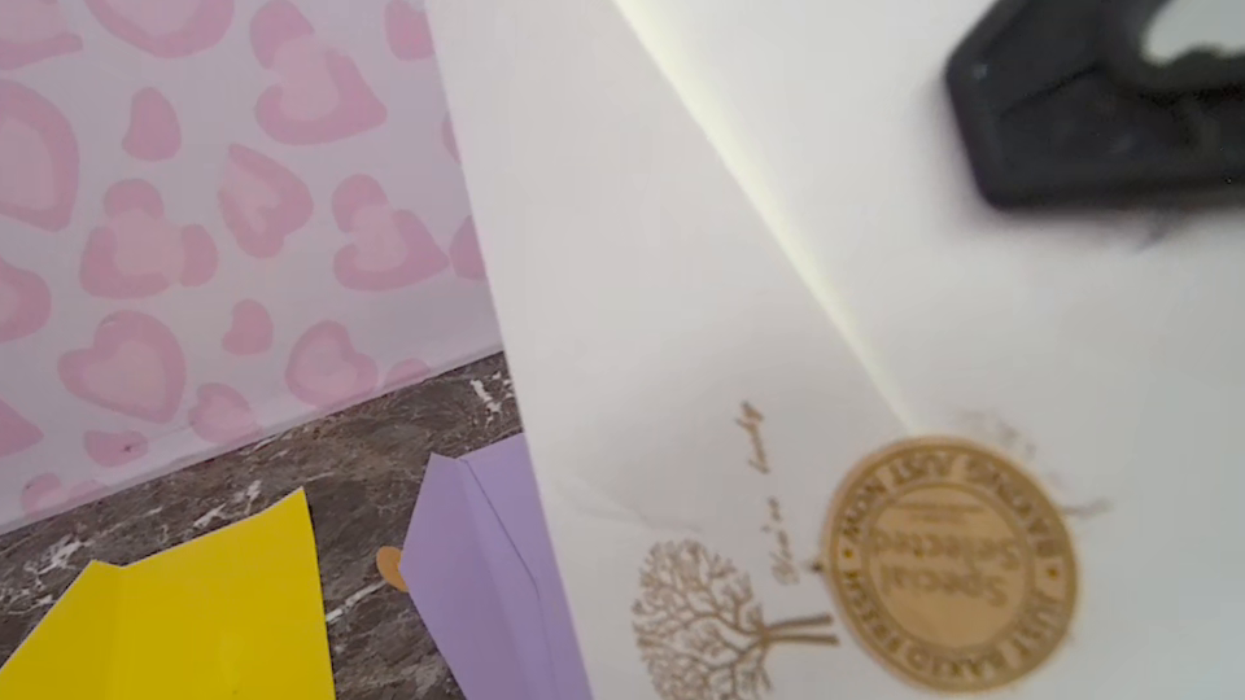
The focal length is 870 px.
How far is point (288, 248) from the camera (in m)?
0.538
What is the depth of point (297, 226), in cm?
53.1
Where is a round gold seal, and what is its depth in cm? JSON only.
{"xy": [952, 564], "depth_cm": 8.4}
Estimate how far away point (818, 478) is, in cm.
9.4
